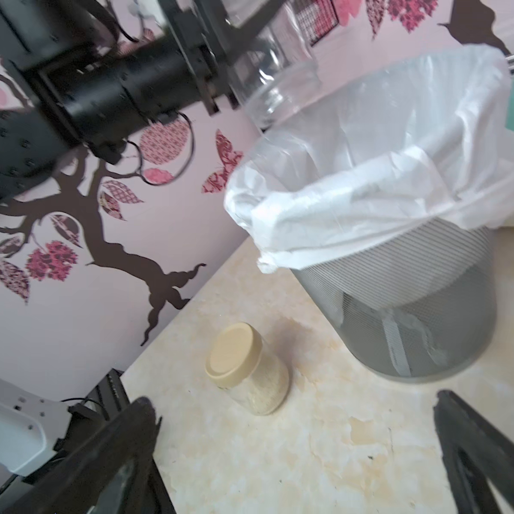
<question>The beige lid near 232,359 must be brought in line with the gripper. Does it move left or right in the image?</question>
<answer>Right</answer>
<question>Toward the beige lid: must the white bag near 404,152 shift left or right in the frame?</question>
<answer>Left</answer>
<question>Relative to the beige lid, is the white bag near 404,152 closer to or farther from the camera?</question>
<answer>Closer</answer>
<question>With the beige lid as the reference, is the white bag near 404,152 down or up on screen?</question>
<answer>Up</answer>
